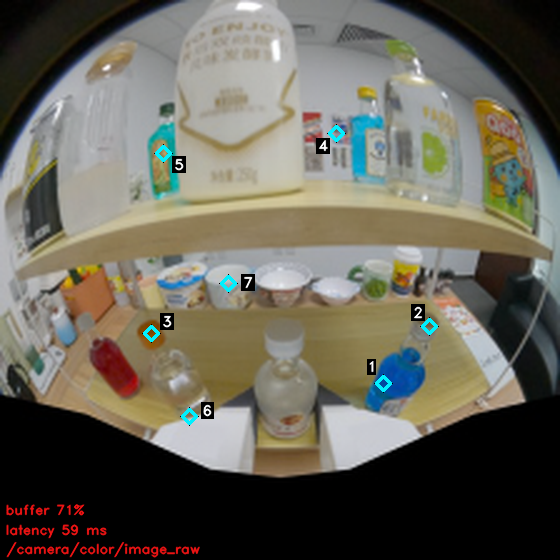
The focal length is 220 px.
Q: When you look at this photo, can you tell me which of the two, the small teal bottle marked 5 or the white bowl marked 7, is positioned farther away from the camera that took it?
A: the white bowl
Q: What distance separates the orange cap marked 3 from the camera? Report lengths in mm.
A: 118 mm
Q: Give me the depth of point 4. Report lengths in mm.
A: 1471 mm
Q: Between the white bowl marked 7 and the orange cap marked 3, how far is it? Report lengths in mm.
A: 391 mm
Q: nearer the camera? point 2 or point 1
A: point 2
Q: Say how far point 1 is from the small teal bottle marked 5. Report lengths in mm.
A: 258 mm
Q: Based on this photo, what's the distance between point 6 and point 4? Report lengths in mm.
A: 1968 mm
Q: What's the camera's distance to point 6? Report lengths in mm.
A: 145 mm
